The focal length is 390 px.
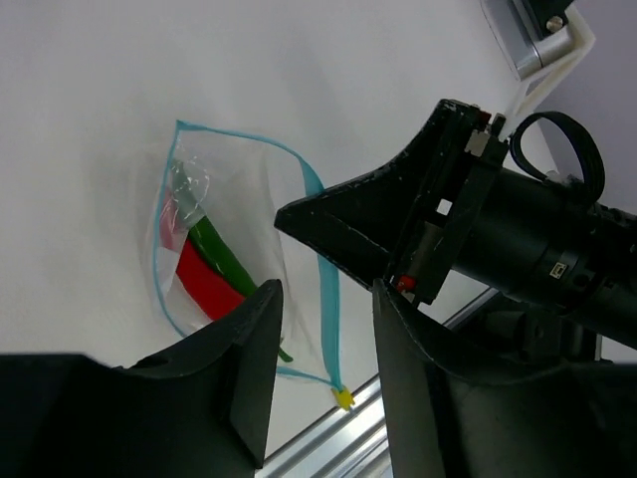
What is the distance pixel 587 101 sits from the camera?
0.56 m

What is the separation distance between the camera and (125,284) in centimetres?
33.8

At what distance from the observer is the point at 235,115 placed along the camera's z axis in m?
0.40

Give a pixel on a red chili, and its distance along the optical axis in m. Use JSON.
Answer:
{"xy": [204, 284], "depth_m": 0.358}

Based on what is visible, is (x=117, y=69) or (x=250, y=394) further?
(x=117, y=69)

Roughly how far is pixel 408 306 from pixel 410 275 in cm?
7.1

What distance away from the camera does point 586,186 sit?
0.17 metres

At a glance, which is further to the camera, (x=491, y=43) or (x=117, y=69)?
(x=491, y=43)

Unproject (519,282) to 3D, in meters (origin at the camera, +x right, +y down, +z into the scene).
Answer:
(0.087, 0.019, 0.172)

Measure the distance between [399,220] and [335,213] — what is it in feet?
0.12

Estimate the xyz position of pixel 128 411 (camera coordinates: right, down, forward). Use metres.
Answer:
(-0.021, 0.019, 0.042)

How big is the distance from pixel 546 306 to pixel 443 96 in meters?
0.41

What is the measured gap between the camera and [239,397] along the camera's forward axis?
77 millimetres

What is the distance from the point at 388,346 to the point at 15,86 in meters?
0.38

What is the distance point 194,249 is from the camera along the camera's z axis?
360mm

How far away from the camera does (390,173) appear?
187mm

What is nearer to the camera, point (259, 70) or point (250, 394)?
point (250, 394)

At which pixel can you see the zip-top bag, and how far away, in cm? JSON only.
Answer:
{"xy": [239, 189], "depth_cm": 38.8}

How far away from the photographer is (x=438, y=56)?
1.714ft
